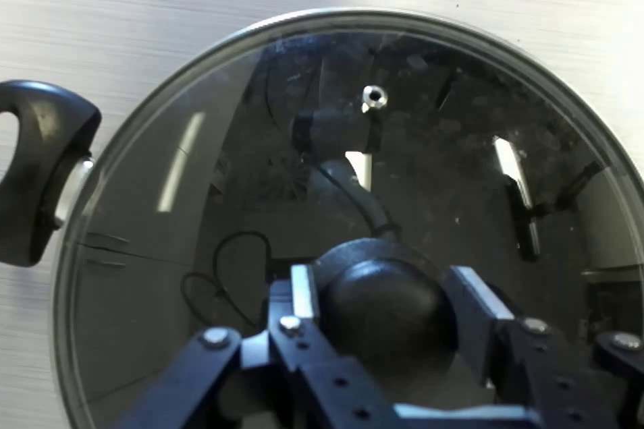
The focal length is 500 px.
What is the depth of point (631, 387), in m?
0.113
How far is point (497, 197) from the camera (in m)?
0.207
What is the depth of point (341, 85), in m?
0.208
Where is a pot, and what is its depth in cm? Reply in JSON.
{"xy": [360, 123], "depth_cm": 20.6}
